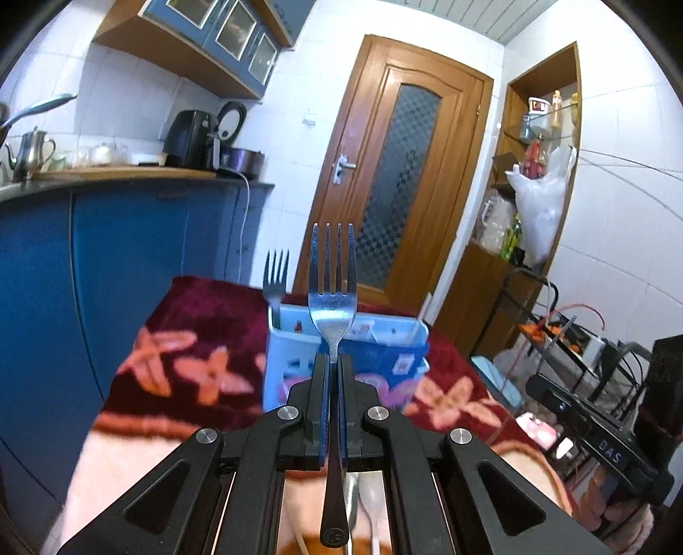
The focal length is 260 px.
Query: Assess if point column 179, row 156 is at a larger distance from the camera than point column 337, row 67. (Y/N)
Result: N.
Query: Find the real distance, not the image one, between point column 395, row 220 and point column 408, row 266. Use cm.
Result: Around 28.9 centimetres.
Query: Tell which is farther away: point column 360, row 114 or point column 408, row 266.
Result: Point column 408, row 266.
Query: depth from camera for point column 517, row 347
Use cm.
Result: Around 71.0 centimetres.
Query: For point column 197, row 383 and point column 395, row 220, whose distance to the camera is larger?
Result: Point column 395, row 220.
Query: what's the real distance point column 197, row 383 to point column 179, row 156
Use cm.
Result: Around 102.2 centimetres.
